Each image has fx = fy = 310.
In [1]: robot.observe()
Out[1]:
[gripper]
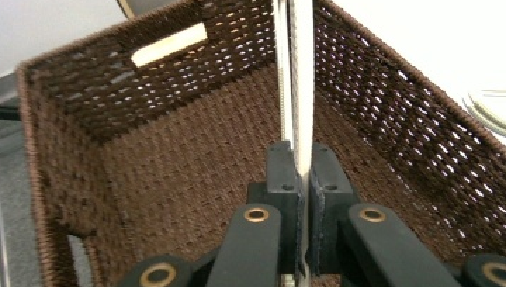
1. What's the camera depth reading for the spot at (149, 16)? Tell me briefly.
The spot at (149, 16) sits about 28.7 centimeters away.
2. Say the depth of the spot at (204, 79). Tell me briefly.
Looks like 36.6 centimeters.
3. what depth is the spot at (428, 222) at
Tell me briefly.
About 26.5 centimeters from the camera.
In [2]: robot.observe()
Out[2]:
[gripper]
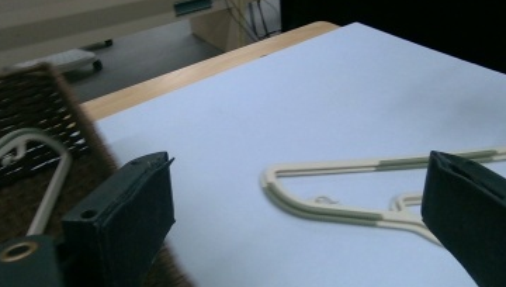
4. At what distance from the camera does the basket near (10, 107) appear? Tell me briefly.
About 31.5 centimeters.
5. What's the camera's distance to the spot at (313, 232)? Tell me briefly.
That's 29.3 centimeters.
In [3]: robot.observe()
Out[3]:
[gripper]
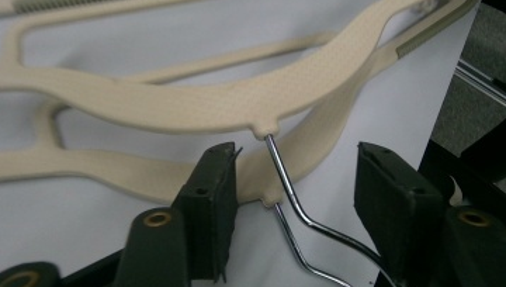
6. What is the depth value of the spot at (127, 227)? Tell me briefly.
The depth is 11.5 centimeters.
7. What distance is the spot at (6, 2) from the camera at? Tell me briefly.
Estimated at 14.1 centimeters.
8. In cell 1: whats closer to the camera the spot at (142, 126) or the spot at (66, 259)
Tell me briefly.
Going with the spot at (66, 259).
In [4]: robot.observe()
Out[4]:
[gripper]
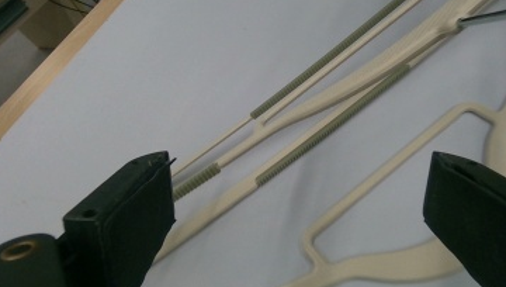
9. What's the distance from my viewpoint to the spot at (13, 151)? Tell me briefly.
That's 32.2 centimeters.
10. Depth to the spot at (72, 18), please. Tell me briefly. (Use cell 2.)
I'd estimate 128.5 centimeters.
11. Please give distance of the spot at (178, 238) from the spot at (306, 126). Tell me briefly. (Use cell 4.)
Best guess: 12.3 centimeters.
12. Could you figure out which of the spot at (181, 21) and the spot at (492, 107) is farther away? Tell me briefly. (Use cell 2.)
The spot at (181, 21) lies farther out.
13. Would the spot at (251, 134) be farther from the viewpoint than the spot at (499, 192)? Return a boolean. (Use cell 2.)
True
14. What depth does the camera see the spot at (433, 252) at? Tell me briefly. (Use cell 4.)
Roughly 16.1 centimeters.
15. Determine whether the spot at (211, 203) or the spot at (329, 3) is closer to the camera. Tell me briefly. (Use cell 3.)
The nearer one is the spot at (211, 203).
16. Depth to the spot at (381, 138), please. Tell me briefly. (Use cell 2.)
The depth is 39.4 centimeters.
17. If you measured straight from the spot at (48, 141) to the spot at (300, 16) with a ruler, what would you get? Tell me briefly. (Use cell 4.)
Approximately 28.5 centimeters.
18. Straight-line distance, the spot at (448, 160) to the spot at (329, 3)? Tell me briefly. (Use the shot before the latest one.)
Around 28.1 centimeters.
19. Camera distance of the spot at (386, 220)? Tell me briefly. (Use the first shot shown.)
About 6.8 centimeters.
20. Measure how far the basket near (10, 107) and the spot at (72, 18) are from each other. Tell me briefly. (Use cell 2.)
About 118.9 centimeters.
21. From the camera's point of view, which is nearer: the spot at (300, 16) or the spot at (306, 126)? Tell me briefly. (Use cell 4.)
The spot at (306, 126), I think.
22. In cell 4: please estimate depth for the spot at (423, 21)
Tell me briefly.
25.9 centimeters from the camera.
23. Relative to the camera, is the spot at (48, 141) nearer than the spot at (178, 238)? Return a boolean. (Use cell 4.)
False
